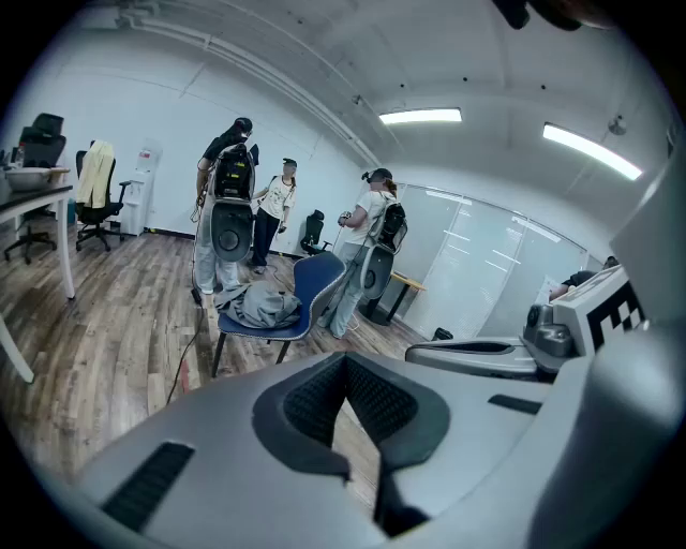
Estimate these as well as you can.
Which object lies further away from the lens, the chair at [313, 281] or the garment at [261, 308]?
the chair
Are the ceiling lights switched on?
Yes, the long ceiling lights are glowing brightly.
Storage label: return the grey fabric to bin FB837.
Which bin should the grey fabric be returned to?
Bin FB837
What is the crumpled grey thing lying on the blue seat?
It is a bunched-up piece of grey fabric, perhaps a jacket.
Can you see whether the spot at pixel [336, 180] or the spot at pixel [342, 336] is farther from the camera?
the spot at pixel [336, 180]
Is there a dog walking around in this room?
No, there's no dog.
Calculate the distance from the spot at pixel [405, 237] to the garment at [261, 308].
8.6 feet
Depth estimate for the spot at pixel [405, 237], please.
8.7 feet
